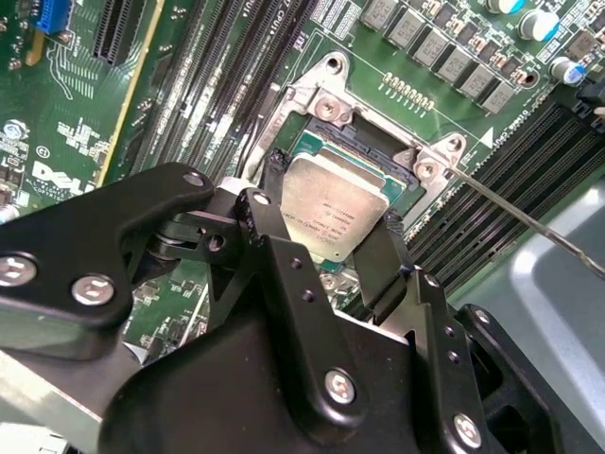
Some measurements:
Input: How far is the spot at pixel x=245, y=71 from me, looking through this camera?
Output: Somewhere near 13.0 cm.
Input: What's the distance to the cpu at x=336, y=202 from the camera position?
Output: It's 14.8 cm away.
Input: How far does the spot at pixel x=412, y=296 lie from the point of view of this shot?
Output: Somewhere near 11.0 cm.
